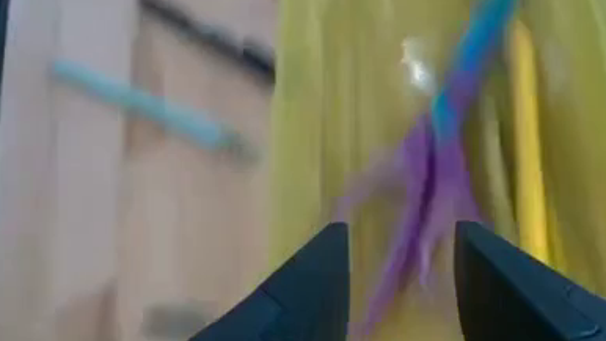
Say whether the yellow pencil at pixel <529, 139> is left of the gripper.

No

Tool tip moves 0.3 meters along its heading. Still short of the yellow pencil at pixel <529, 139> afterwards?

No

